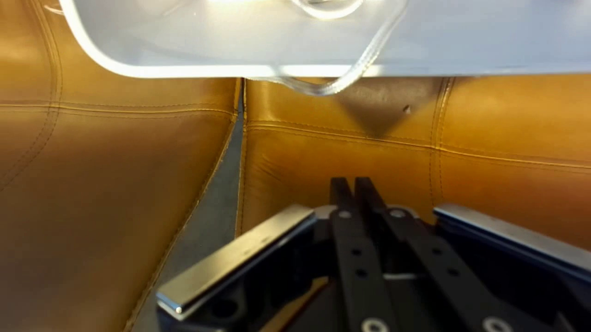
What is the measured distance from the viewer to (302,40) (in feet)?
0.683

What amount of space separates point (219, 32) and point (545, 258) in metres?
0.207

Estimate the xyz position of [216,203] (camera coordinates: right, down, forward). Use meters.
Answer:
(-0.070, 0.034, 0.302)

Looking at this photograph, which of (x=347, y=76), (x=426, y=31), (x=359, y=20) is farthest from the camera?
(x=359, y=20)

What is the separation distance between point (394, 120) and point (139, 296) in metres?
0.279

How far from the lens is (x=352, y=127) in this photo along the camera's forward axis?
1.171 ft

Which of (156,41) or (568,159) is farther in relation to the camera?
(568,159)

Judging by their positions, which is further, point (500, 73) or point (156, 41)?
point (156, 41)

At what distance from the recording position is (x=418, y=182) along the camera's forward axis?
33.7cm

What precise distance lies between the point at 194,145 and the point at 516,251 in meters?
0.273

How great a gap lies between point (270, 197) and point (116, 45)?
0.570 feet

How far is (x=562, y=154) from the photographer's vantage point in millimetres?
346

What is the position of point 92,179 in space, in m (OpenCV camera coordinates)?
(-0.183, 0.012, 0.306)

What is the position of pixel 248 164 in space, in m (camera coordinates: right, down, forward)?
(-0.046, -0.002, 0.334)

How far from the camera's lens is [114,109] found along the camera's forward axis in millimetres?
363

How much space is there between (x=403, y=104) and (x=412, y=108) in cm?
1.0

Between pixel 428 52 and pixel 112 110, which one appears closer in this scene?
pixel 428 52

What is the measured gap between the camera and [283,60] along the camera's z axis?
0.584 feet

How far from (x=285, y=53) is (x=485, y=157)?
10.76 inches

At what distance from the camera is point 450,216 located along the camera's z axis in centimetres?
12.2

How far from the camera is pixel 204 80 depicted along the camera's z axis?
1.122 feet

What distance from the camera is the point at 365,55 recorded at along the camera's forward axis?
0.554 ft

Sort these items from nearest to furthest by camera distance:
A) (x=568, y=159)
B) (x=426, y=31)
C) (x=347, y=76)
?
(x=347, y=76), (x=426, y=31), (x=568, y=159)
